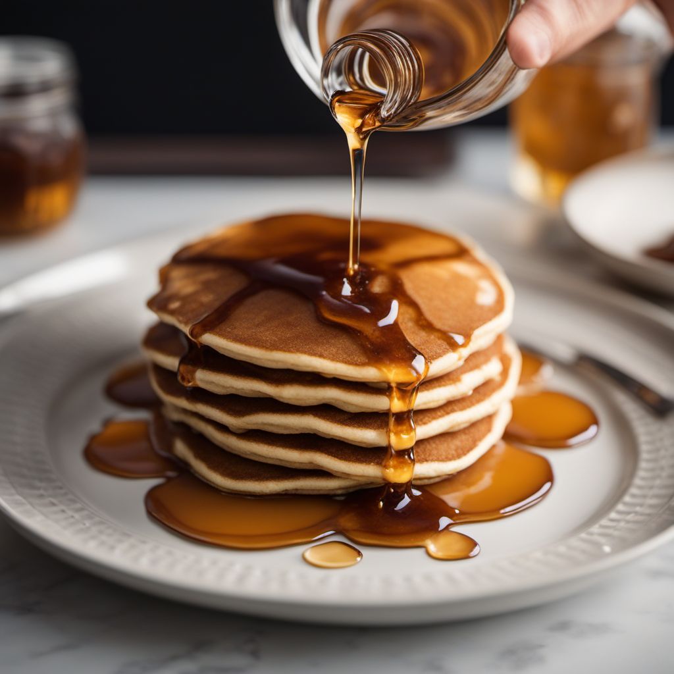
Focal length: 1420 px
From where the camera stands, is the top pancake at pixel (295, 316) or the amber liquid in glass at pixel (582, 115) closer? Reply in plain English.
Between the top pancake at pixel (295, 316) and the amber liquid in glass at pixel (582, 115), the lens is nearest to the top pancake.
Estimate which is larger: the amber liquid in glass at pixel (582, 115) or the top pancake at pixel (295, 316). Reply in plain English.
In reality, between the amber liquid in glass at pixel (582, 115) and the top pancake at pixel (295, 316), the bigger object is the top pancake.
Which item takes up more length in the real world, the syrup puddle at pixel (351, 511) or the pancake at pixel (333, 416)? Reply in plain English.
In reality, between the syrup puddle at pixel (351, 511) and the pancake at pixel (333, 416), the bigger object is the syrup puddle.
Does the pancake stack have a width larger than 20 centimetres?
No
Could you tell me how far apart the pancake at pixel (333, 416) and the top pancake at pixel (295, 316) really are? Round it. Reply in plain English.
Measured point to point, the pancake at pixel (333, 416) and the top pancake at pixel (295, 316) are 4 centimetres apart.
